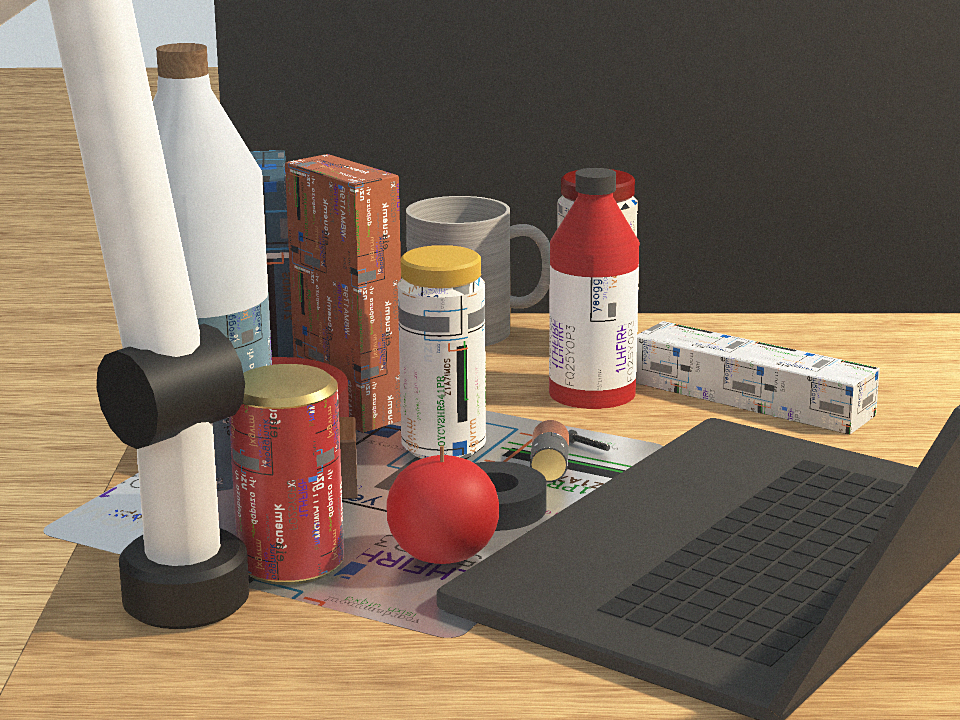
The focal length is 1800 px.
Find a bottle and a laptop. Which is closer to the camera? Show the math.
Bottle: pixel (593, 299), depth: about 132.9 cm
Laptop: pixel (727, 564), depth: about 108.8 cm
Depths: 108.8 < 132.9
Closer to the camera: laptop
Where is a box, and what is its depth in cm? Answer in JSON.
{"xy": [347, 278], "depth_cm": 128.5}
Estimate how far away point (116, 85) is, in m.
0.97
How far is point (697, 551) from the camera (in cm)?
110.3
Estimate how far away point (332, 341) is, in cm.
131.9
